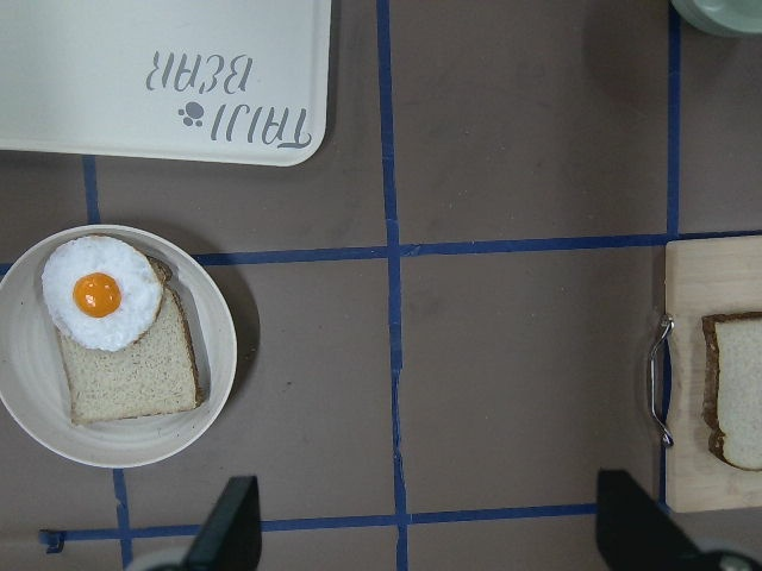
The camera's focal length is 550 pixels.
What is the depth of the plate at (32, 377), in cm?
45.4
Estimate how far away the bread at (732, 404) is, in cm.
46.9
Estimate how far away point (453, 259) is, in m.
0.47
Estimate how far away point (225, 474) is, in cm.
48.4
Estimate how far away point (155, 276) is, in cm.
43.8
